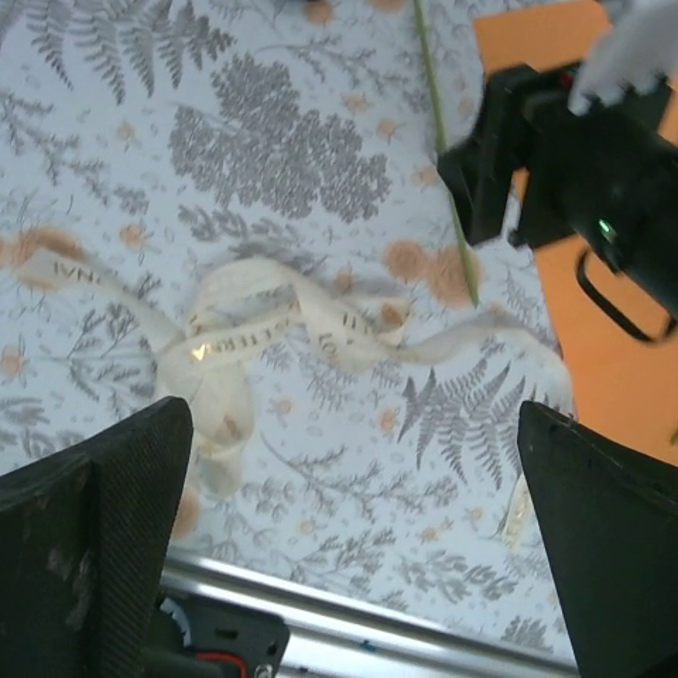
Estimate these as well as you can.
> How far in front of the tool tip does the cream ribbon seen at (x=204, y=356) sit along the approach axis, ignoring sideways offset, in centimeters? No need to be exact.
15 centimeters
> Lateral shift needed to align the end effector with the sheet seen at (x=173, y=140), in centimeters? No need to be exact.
12 centimeters left
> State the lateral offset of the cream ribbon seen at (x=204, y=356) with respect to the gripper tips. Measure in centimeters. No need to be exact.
10 centimeters left
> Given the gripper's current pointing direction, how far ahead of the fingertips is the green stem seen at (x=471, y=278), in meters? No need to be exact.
0.23 meters
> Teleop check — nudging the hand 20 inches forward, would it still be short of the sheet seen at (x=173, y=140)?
no
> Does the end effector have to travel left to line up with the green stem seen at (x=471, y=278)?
no
